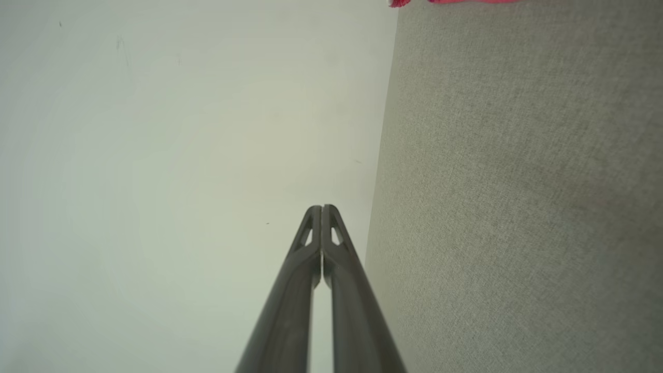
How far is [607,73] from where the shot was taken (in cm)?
11.2

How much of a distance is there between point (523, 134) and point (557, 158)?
2.7 cm

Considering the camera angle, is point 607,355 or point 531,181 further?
point 531,181

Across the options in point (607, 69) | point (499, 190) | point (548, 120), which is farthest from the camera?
point (499, 190)

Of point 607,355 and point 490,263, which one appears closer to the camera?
point 607,355

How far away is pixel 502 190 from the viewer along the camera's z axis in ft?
0.574

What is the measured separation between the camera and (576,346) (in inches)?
5.04

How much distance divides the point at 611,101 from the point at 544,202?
5.9cm

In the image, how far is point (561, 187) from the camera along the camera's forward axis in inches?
5.37

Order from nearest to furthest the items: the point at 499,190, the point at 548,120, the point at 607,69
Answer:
the point at 607,69
the point at 548,120
the point at 499,190

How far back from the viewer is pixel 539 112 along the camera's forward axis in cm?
14.7

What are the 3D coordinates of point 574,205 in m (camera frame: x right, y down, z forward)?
(0.129, 0.000, 0.130)

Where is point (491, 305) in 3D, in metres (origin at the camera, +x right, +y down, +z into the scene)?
(0.120, 0.075, 0.186)

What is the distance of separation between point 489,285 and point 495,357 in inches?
2.07

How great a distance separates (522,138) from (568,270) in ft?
0.273

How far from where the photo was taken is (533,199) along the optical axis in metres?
0.153

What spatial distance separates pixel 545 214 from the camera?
0.145m

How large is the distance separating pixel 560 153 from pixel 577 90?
0.108 feet

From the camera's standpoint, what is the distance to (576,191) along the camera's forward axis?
129 mm

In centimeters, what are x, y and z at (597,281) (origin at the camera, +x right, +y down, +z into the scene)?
(13.2, 3.8, 11.9)

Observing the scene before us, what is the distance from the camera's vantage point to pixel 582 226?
0.126 meters

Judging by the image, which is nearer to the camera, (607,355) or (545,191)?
(607,355)
